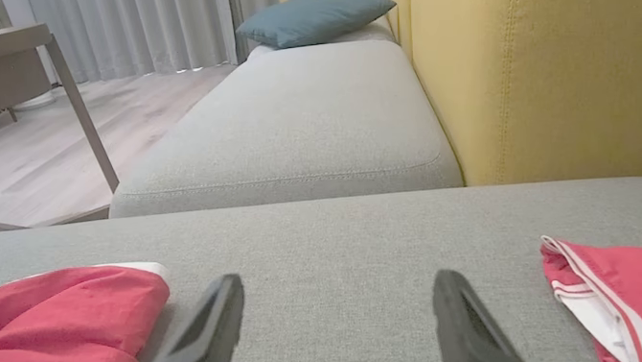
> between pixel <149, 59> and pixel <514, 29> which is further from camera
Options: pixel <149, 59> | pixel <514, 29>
pixel <149, 59>
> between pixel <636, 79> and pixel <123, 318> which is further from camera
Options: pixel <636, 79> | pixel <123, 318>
pixel <636, 79>
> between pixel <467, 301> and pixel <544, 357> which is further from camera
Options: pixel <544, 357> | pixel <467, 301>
pixel <544, 357>
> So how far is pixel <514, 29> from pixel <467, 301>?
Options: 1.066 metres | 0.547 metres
0.547 metres
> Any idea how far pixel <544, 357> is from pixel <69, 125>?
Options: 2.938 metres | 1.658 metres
2.938 metres
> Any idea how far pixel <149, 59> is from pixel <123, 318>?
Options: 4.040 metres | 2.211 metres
4.040 metres
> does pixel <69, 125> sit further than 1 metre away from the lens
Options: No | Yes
Yes
